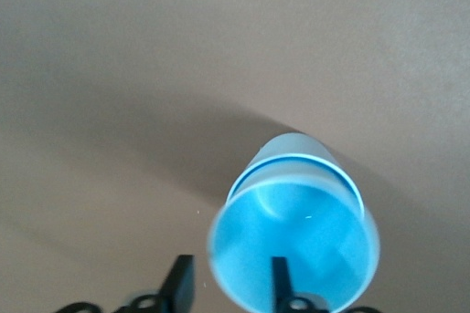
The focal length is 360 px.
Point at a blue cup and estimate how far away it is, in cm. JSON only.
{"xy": [293, 206], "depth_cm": 27.6}
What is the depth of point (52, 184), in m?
0.302
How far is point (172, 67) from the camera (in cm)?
25.8
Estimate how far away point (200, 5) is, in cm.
24.1
